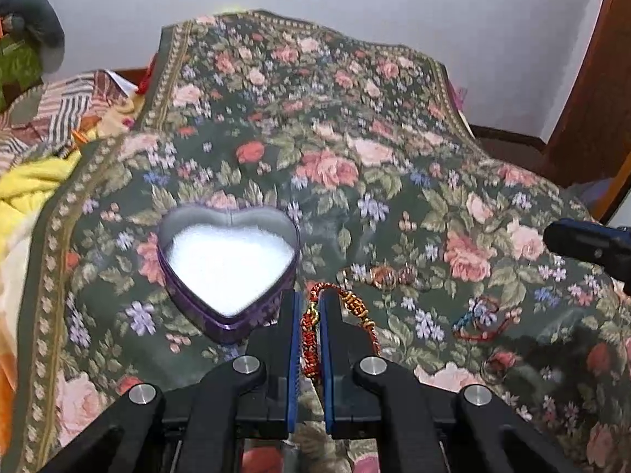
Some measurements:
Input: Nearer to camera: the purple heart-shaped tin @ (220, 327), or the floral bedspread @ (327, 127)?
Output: It's the purple heart-shaped tin.
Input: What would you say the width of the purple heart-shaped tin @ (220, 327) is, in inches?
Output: I'd put it at 3.4in.
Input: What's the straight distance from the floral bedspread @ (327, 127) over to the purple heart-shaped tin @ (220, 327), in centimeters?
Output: The distance is about 26.9cm.
